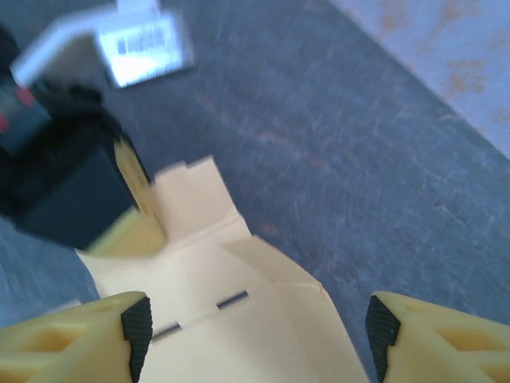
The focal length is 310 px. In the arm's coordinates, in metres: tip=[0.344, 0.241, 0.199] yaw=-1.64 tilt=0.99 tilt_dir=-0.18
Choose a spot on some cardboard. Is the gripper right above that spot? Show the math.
Cardboard: at (241, 315)
Going straight down, the gripper lands at: (229, 337)
Error right in the picture ≈ 0.006 m
Error up in the picture ≈ 0.011 m
Picture right, in the arm's axes = (cos(yaw), sin(yaw)) = (cos(-1.64), sin(-1.64)) = (-0.069, -0.998)
Picture up, in the arm's axes = (-sin(yaw), cos(yaw)) = (0.998, -0.069)
Move = error right * picture right + error up * picture up = 0.006 * (-0.069, -0.998) + 0.011 * (0.998, -0.069) = (0.011, -0.007) m
Target = tip + move = (0.344, 0.241) + (0.011, -0.007) = (0.355, 0.234) m
Distance to move = sqrt(0.011^2 + (-0.007)^2) = 0.013 m
Lined up (within 0.02 m)? 0.013 < 0.02, so yes
